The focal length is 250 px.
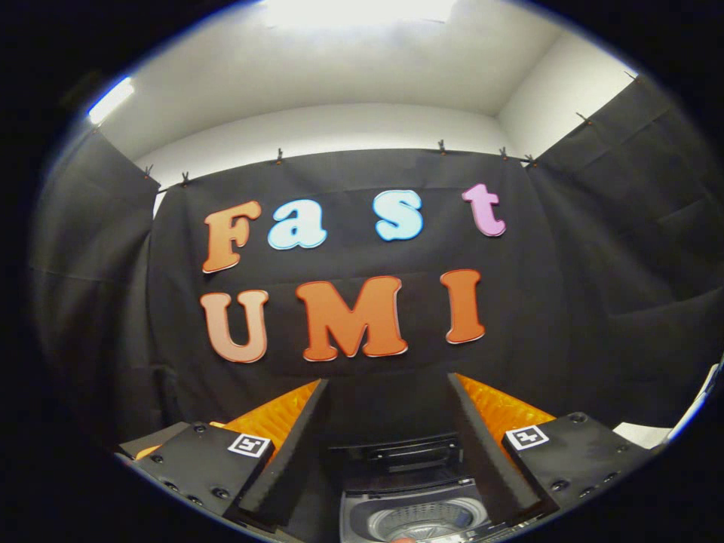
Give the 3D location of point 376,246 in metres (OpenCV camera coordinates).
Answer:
(0.055, -0.112, 0.944)

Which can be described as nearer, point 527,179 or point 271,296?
point 271,296

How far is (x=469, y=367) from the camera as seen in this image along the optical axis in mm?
793

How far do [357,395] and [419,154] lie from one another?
1.284 meters

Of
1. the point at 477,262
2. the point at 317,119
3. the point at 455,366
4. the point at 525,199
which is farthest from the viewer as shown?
the point at 317,119

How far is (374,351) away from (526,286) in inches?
27.94

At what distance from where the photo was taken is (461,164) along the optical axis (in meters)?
1.108

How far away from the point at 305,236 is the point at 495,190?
0.954 metres

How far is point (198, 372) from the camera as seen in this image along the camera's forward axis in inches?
31.41

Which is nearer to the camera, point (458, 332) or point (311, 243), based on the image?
point (458, 332)

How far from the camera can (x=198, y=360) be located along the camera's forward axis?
81.5cm

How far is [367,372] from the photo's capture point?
0.789 m

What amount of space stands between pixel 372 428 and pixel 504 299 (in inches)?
30.74

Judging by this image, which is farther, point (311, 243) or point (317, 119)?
point (317, 119)

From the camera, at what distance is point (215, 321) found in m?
0.858

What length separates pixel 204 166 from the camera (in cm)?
138.8

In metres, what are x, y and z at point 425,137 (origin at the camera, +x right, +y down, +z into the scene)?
(0.424, -1.106, 1.481)

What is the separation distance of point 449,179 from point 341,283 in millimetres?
770

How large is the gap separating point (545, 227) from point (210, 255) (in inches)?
62.88

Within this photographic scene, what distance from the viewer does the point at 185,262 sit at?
0.931 meters

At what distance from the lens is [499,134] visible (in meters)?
1.585

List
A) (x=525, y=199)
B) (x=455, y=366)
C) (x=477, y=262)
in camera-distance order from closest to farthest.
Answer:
(x=455, y=366) < (x=477, y=262) < (x=525, y=199)

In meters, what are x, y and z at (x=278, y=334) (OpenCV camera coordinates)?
(-0.306, 0.256, 0.835)
